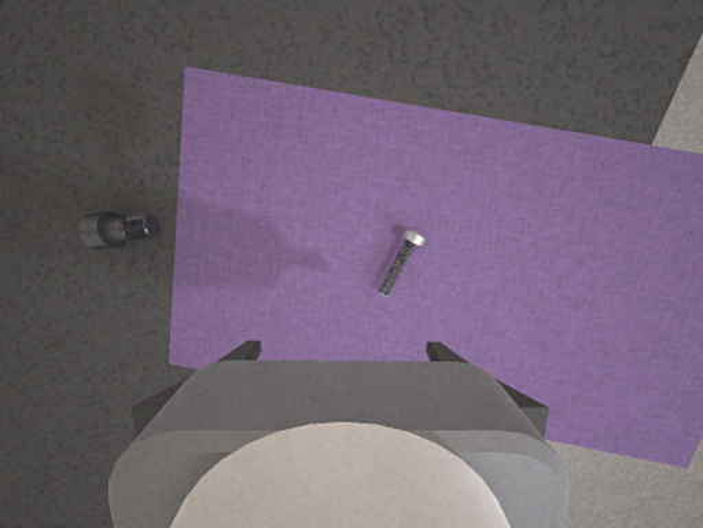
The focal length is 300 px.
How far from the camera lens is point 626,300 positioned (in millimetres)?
253

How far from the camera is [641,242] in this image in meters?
0.243

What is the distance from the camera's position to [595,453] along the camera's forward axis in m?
1.065

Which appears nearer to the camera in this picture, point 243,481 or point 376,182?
point 243,481

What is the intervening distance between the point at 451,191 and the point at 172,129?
235mm

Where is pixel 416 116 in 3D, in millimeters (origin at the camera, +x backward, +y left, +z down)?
(-236, -51, -115)

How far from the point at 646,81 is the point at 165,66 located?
364 mm

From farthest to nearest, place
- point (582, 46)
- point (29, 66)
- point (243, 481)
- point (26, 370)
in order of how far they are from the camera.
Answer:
1. point (26, 370)
2. point (29, 66)
3. point (582, 46)
4. point (243, 481)

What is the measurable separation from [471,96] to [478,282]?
0.146 meters

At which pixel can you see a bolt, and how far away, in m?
(401, 260), 0.245 m

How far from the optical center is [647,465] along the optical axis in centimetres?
106.1

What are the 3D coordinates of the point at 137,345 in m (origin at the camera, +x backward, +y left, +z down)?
(-0.293, 0.207, 0.079)

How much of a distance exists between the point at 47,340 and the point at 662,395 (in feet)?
1.889

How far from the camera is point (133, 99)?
24.8 centimetres

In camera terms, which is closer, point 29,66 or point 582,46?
point 582,46

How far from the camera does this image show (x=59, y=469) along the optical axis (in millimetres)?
330

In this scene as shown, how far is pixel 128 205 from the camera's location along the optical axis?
0.266 metres

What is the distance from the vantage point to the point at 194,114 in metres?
0.247
